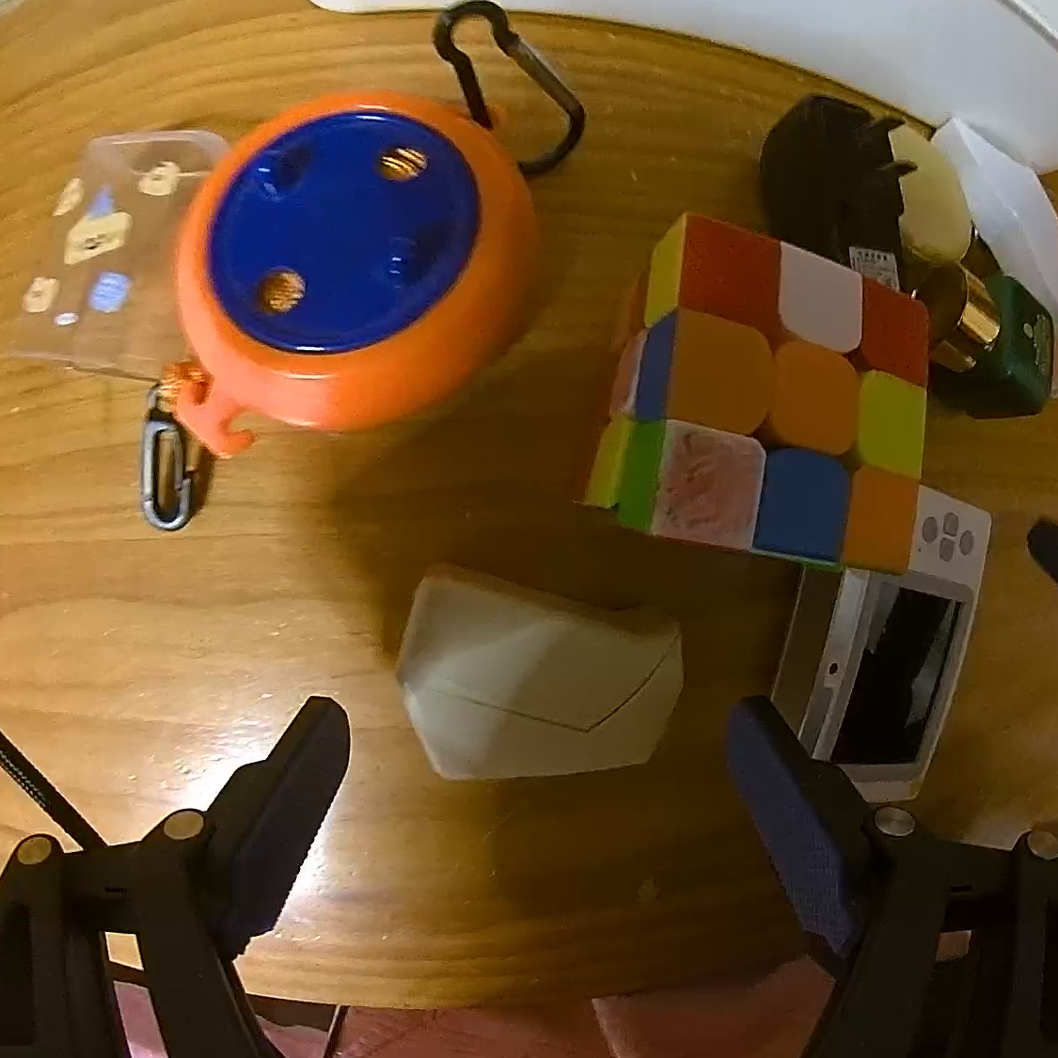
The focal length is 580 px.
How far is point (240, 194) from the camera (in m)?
0.083
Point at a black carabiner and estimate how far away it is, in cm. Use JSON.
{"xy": [513, 74], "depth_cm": 12.6}
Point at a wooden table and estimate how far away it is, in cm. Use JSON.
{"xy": [61, 601], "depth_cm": 12.7}
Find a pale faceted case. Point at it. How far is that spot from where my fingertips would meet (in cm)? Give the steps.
Where the fingertips would meet: pixel (531, 702), depth ~ 13.1 cm
Pale faceted case: pixel (541, 671), depth ~ 12.0 cm
Ahead = object depth - fingertip depth = 12.0 - 13.1 = -1.1 cm
Right of the fingertips ~ 0.2 cm
Down from the fingertips ~ -0.9 cm
Straight-line distance = sqrt(ahead**2 + right**2 + down**2) = sqrt((-1.1)**2 + 0.2**2 + (-0.9)**2) = 1.4 cm
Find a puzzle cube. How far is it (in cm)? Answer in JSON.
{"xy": [766, 394], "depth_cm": 8.6}
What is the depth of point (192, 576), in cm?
13.2
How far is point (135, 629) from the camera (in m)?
0.131
